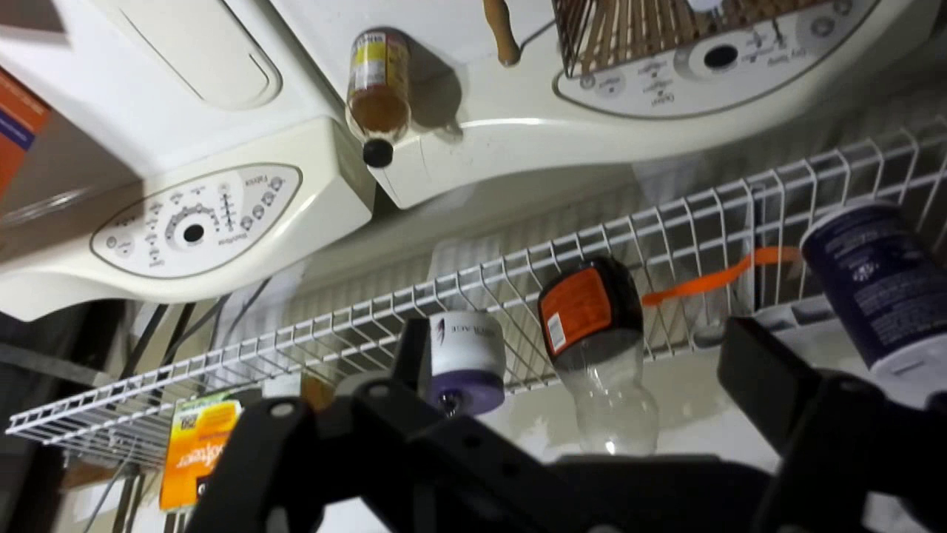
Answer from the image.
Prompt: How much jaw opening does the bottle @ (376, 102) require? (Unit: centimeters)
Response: 6.3

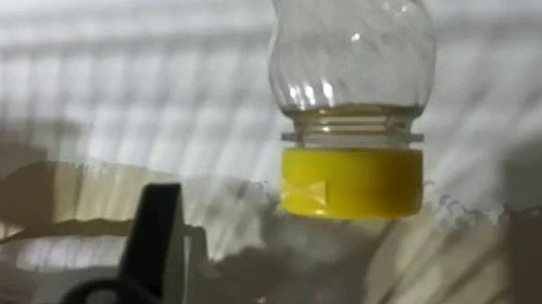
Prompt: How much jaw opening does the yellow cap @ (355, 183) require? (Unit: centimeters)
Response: 1.6

